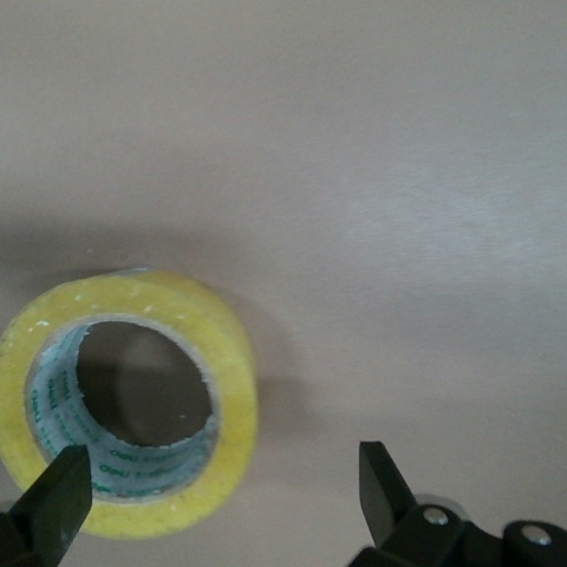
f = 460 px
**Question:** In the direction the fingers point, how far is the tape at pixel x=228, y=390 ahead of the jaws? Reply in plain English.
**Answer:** In the pointing direction, the distance still to close between the jaws and the tape at pixel x=228, y=390 is 1.8 cm.

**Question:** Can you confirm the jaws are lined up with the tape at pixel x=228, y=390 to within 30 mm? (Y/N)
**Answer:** Y

